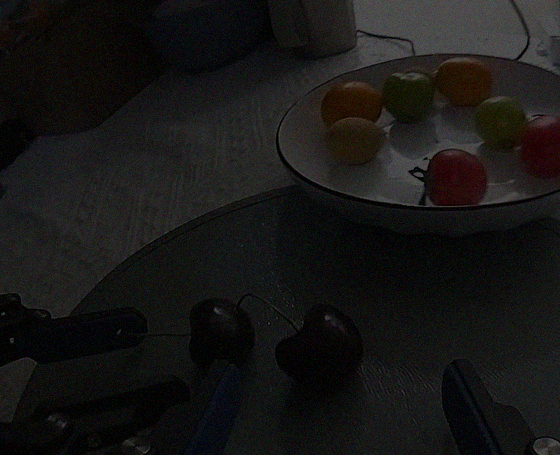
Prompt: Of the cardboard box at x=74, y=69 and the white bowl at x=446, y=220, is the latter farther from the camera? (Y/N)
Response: N

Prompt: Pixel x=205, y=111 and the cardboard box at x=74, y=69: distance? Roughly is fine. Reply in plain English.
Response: ~174 mm

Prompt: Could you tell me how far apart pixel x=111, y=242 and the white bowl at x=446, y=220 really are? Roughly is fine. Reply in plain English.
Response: 208 mm or so.

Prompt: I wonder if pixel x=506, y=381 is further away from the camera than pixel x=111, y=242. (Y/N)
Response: N

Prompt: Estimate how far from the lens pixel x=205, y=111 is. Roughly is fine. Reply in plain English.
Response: Somewhere near 360 mm.

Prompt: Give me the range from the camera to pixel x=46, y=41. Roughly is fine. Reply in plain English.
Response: 349 mm from the camera.

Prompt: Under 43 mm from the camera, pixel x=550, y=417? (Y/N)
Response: N

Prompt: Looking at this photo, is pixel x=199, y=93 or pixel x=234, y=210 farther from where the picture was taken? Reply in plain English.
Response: Pixel x=199, y=93 lies farther out.

